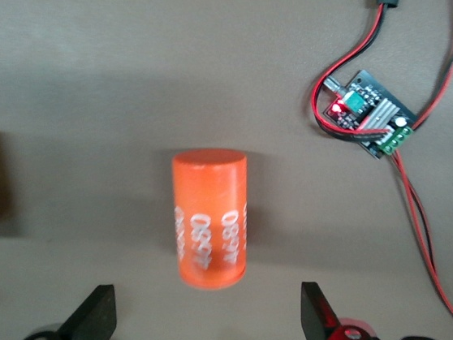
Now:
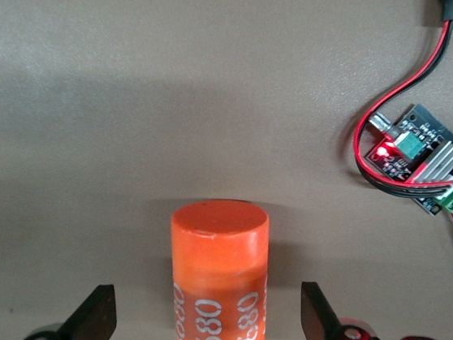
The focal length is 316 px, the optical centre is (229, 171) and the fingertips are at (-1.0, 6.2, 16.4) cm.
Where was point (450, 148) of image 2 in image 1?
[386, 103]
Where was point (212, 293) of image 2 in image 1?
[203, 210]
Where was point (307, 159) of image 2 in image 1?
[278, 115]
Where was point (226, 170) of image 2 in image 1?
[215, 125]
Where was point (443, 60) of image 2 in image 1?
[382, 35]
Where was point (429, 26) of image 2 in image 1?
[370, 8]
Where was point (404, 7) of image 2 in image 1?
out of view
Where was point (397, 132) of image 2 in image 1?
[344, 91]
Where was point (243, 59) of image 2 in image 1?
[226, 37]
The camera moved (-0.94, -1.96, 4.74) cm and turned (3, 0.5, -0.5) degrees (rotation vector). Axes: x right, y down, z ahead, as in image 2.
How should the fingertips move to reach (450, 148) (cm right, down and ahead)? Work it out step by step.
In image 1: (386, 103)
Lens distortion: small
With the camera's turn undone = (386, 103) rotated by (-3, -0.5, 0.5) degrees = (382, 122)
Shift in x = 382 - 450 = -68 px
Pixels from centre = 382 - 229 = 153 px
Depth = (focal length * move right - pixels from centre * move ahead) / shift = (316 * (-0.94) - 153 * 4.74) / (-68) = (-297.04 - 725.22) / (-68) = -1022.26 / (-68) = 15.0 cm
Right of the camera = (x - centre x) * depth / focal length = (450 - 229) * 15.0 / 316 = 10.5 cm
Down from the camera = (y - centre y) * depth / focal length = (148 - 171) * 15.0 / 316 = -1.1 cm
From the fingertips = (right, down, depth) - fingertips = (10.5, -1.1, 15.0) - (-1.0, 6.2, 16.4) = (11.5, -7.3, -1.4) cm
Between the fingers? no
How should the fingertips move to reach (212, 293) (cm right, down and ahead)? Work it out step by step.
In image 1: (203, 210)
Lens distortion: small
With the camera's turn undone = (203, 210) rotated by (-3, -0.5, 0.5) degrees = (200, 227)
Shift in y = 227 - 293 = -66 px
Pixels from centre = 227 - 171 = 56 px
Depth = (focal length * move down - pixels from centre * move ahead) / shift = (316 * (-1.96) - 56 * 4.74) / (-66) = (-619.36 - 265.44) / (-66) = -884.8 / (-66) = 13.4 cm
Right of the camera = (x - centre x) * depth / focal length = (212 - 229) * 13.4 / 316 = -0.7 cm
Down from the camera = (y - centre y) * depth / focal length = (293 - 171) * 13.4 / 316 = 5.2 cm
From the fingertips = (right, down, depth) - fingertips = (-0.7, 5.2, 13.4) - (-1.0, 6.2, 16.4) = (0.3, -1.0, -3.0) cm
Between the fingers? maybe
